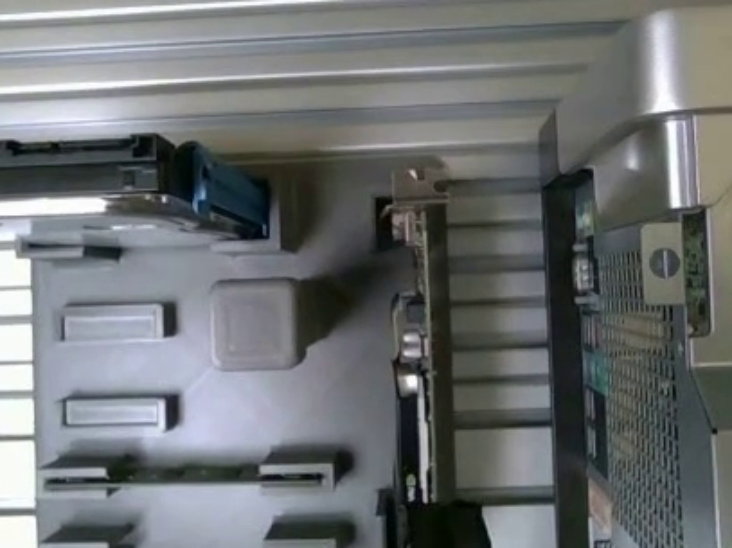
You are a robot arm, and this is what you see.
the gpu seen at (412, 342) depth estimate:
290 millimeters
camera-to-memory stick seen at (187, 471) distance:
358 millimeters
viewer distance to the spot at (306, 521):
364 millimeters
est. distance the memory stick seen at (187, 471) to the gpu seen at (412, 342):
146 millimeters
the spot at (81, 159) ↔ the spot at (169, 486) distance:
183 millimeters
